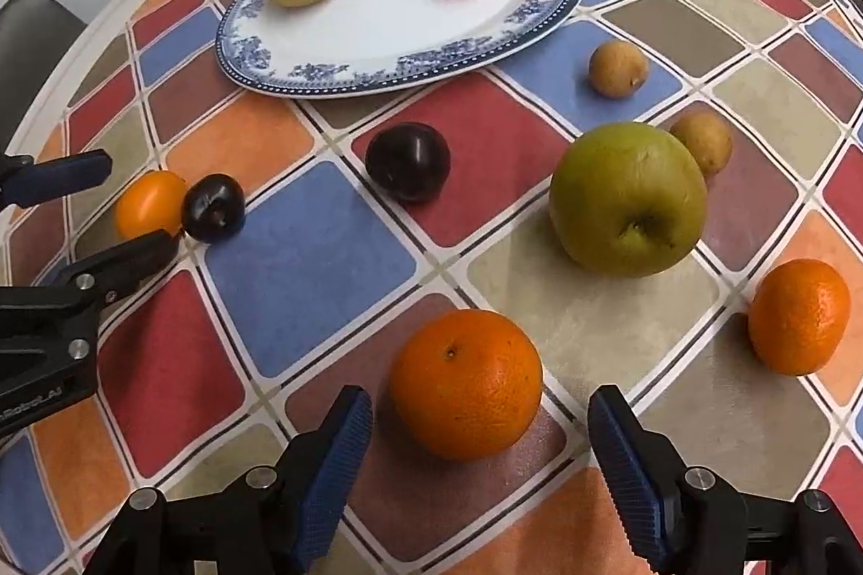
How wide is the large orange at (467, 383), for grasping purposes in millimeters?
39
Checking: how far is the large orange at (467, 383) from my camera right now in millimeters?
101
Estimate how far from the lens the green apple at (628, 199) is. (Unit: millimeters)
110
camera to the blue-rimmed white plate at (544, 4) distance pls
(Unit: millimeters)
185
